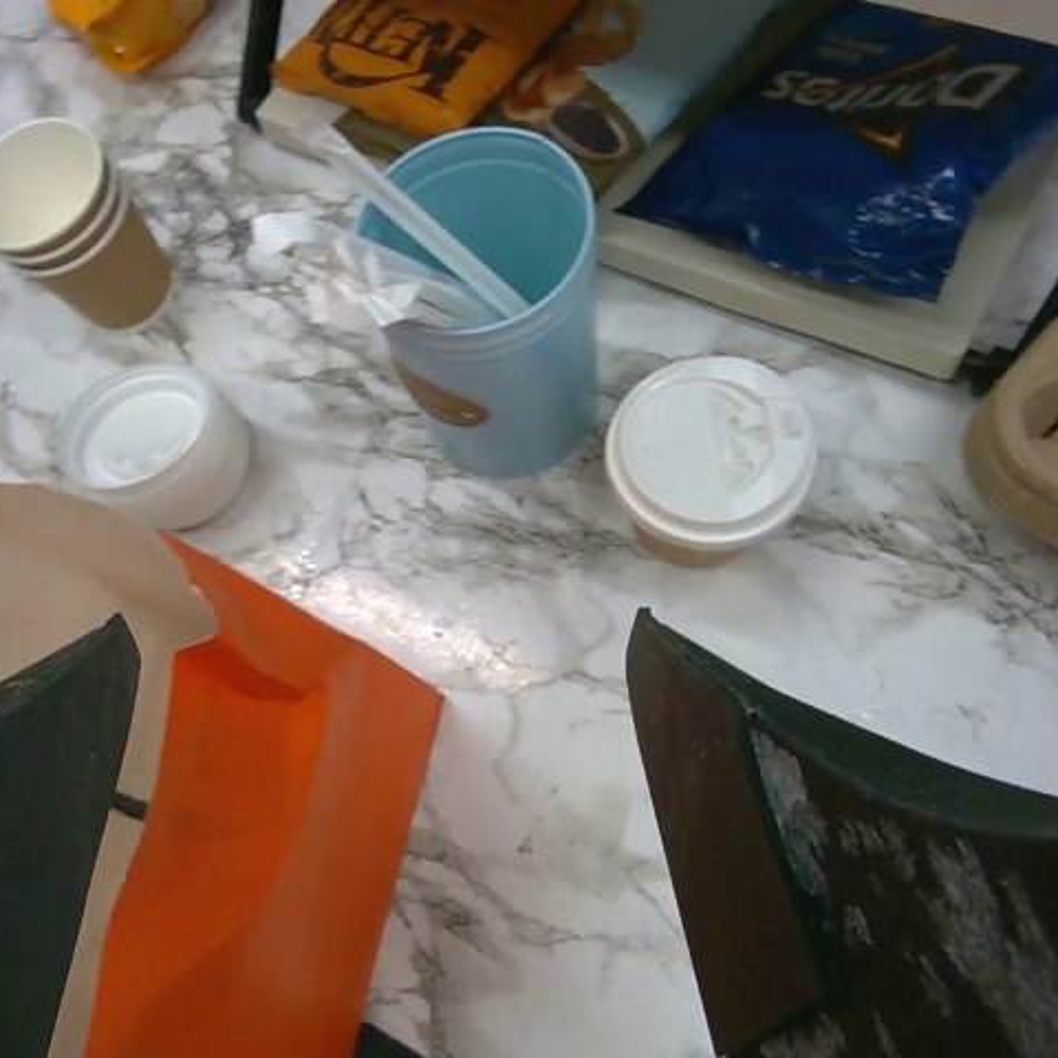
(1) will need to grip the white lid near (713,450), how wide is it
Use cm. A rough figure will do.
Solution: 8cm
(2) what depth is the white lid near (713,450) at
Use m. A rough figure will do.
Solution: 0.37m
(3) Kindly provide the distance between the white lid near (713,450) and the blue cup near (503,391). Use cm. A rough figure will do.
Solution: 10cm
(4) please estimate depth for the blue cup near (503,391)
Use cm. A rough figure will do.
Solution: 40cm
